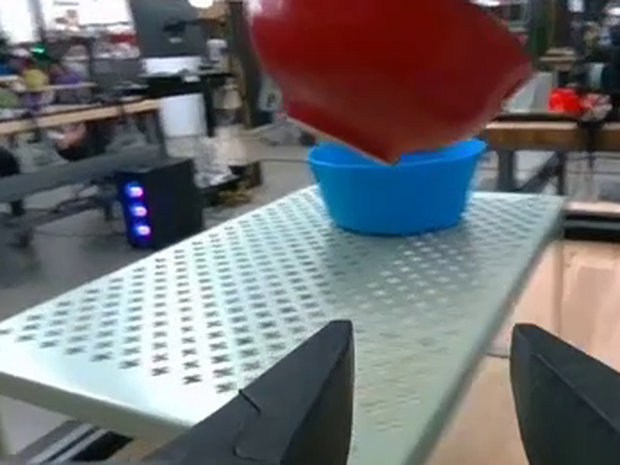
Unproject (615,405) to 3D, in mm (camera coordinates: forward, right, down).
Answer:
(68, 39, 22)

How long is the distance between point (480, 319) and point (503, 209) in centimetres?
17.6

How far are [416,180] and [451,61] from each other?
0.16m

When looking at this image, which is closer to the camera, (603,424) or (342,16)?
(603,424)

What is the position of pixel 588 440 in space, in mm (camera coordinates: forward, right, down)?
(70, 36, 27)

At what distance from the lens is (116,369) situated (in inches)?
9.20

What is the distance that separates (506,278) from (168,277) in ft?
0.60

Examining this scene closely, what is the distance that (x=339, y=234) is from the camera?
1.262 feet

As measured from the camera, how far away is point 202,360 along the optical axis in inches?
9.25

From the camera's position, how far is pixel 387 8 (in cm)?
18.2

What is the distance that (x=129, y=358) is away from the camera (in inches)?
9.49

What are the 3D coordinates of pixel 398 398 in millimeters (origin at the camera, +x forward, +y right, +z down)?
(196, 31, 58)

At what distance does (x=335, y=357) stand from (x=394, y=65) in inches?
5.04

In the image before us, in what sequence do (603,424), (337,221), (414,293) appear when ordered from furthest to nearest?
(337,221) → (414,293) → (603,424)

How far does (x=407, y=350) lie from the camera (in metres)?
0.23

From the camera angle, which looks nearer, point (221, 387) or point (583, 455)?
point (583, 455)

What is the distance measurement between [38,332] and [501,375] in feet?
1.00

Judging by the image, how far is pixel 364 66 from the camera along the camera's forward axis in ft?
0.62

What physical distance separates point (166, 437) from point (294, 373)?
137 mm

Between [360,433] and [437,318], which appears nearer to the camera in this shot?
[360,433]

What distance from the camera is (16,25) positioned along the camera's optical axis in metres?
4.02

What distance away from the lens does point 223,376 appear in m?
0.22

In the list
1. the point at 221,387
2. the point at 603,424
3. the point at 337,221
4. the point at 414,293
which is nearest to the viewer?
the point at 603,424
